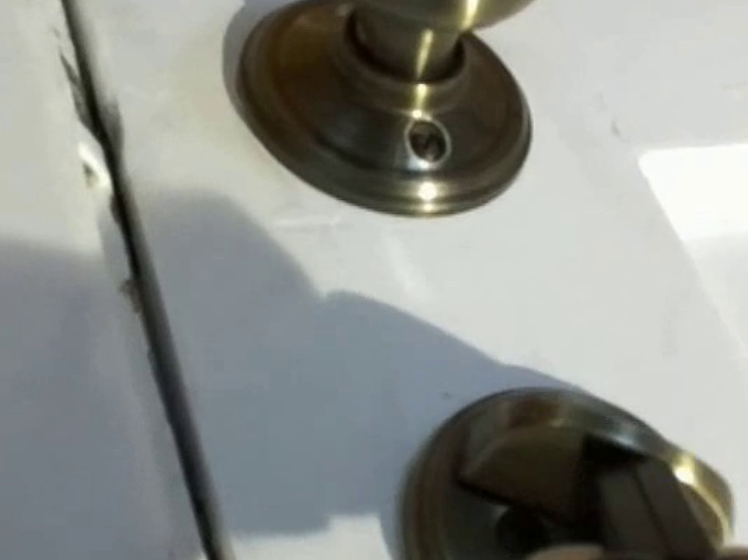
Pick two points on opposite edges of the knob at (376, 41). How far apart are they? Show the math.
Actual span: about 5.7 cm
Edges: (260, 24), (501, 61)
Span in the image = sqrt((501 - 260)^2 + (61 - 24)^2) = 244 px
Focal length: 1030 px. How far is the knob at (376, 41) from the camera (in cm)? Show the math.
Depth = focal length * actual span / span in the image = 1030 * 5.7 / 244 = 24.1 cm
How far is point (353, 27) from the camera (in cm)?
21.9
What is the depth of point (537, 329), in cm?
21.7
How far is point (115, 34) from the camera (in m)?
0.228
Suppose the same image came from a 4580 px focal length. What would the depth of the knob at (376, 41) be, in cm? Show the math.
Depth = focal length * actual span / span in the image = 4580 * 5.7 / 244 = 107.0 cm
